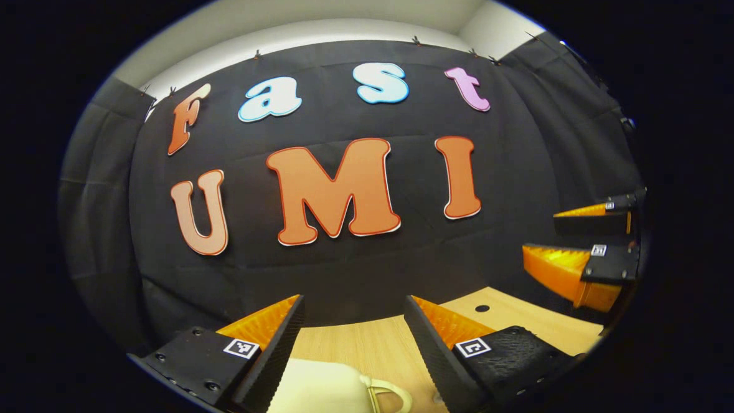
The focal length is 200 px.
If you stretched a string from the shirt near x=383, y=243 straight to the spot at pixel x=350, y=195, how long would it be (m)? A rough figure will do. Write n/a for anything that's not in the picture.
n/a
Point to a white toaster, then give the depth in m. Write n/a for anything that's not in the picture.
n/a
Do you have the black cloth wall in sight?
yes
